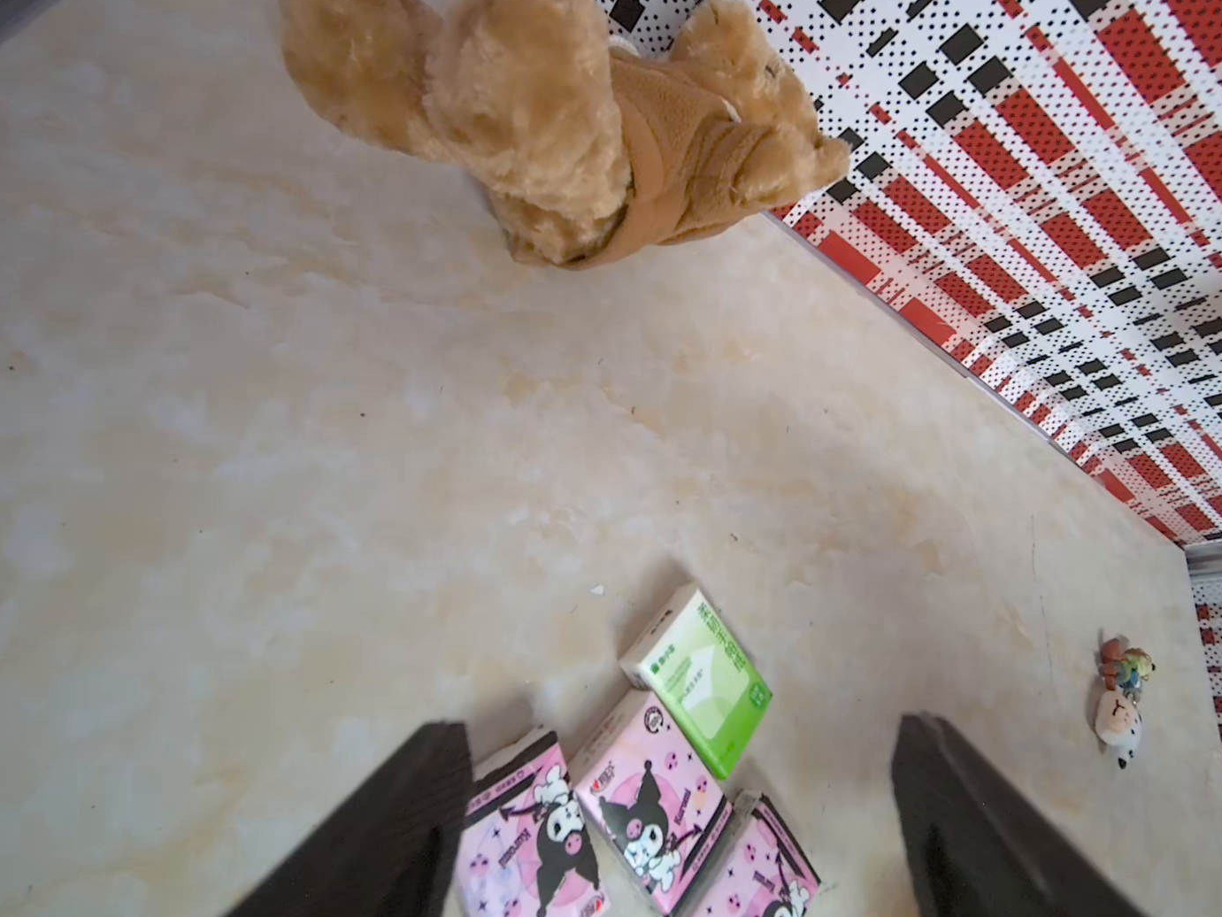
If the robot picked up the green-and-white pack seen at column 686, row 659 and carried it over to the brown plush bear, would it move up or down in the image?
a: down
b: up
b
To get the pink pack seen at column 657, row 804 to the brown plush bear, which way does it have to go in the frame: down or up?
a: up
b: down
a
Check this for me: is the pink pack seen at column 657, row 804 wider than 20 millimetres?
a: No
b: Yes
b
The green-and-white pack seen at column 686, row 659 narrower than 20 millimetres?
a: Yes
b: No
b
